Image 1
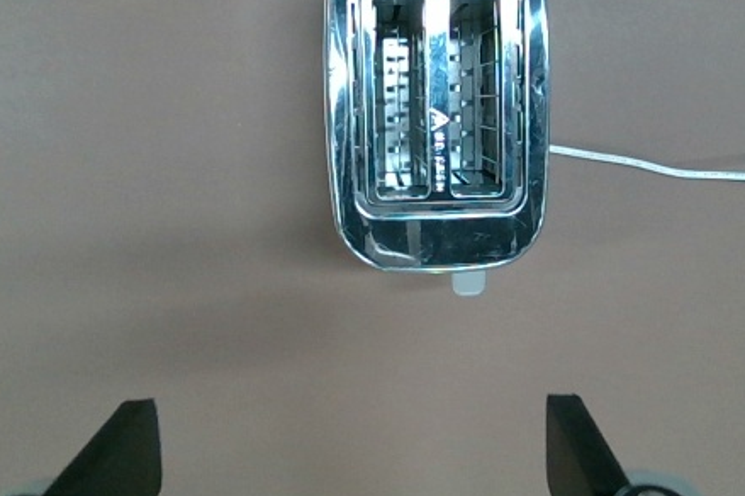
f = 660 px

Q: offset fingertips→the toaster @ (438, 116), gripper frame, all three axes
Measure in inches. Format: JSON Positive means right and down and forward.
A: {"right_in": 1.7, "down_in": -2.4, "forward_in": 12.2}
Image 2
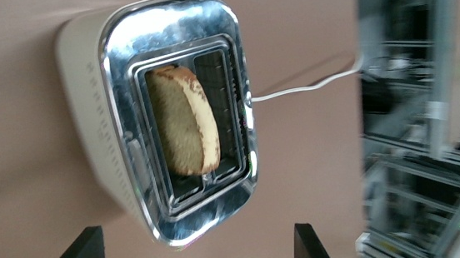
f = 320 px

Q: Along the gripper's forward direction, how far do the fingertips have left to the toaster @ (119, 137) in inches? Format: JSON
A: {"result_in": 4.6}
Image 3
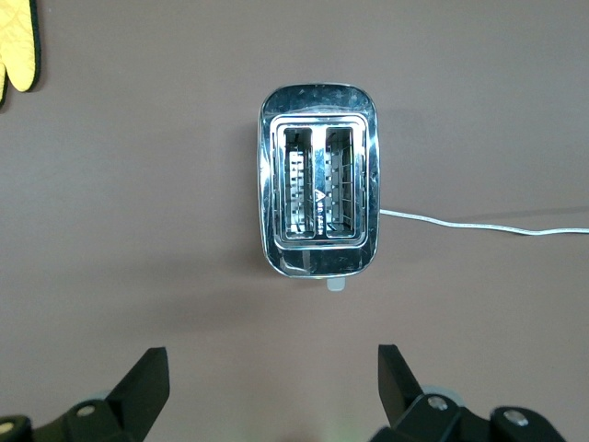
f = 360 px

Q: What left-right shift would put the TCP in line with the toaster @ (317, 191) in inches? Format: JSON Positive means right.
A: {"right_in": 1.6}
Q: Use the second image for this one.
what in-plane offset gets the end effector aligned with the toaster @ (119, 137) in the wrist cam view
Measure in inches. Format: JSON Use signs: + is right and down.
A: {"right_in": -2.9, "down_in": -1.0}
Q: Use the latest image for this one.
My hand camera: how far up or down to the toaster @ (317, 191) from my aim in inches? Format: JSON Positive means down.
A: {"down_in": -2.5}
